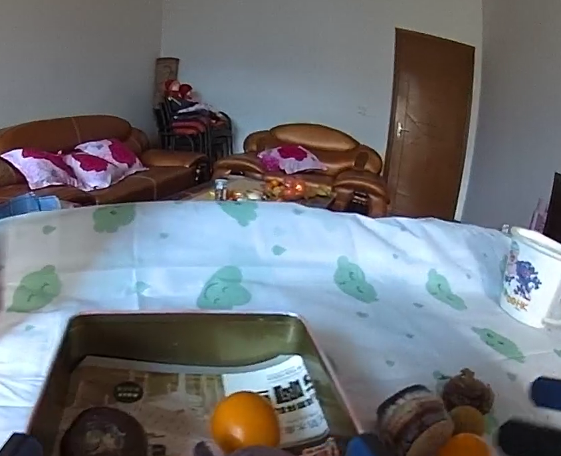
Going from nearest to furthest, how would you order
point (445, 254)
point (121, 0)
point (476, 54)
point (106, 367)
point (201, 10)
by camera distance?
point (106, 367) → point (445, 254) → point (121, 0) → point (476, 54) → point (201, 10)

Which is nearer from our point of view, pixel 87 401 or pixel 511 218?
pixel 87 401

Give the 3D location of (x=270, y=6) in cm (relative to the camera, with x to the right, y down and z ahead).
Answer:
(3.1, -247.3, 403.6)

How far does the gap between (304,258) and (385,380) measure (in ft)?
0.60

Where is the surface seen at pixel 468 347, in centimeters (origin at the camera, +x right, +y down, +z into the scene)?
(18.1, 9.9, 34.0)

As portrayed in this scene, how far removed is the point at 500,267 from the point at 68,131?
9.979 feet

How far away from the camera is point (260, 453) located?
137 millimetres

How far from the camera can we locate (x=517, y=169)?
9.557ft

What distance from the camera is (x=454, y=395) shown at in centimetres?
24.6

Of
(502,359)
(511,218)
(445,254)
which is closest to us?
(502,359)

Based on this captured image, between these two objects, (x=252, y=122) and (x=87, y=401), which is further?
(x=252, y=122)

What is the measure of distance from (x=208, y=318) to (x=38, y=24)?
3379 mm

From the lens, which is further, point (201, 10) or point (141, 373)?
point (201, 10)

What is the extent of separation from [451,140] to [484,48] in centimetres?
114.3

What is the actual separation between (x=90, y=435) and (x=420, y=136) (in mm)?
4447

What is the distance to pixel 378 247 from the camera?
46.8 centimetres

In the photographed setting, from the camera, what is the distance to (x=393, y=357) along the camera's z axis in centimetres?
30.8

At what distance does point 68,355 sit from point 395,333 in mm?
269

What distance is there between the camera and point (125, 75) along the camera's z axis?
375.5cm

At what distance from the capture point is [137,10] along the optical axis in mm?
3790

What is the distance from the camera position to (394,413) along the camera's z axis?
20.7 cm

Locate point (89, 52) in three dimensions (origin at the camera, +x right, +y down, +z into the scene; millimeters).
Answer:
(-1594, -1701, 3191)

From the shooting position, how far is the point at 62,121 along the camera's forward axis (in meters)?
2.77
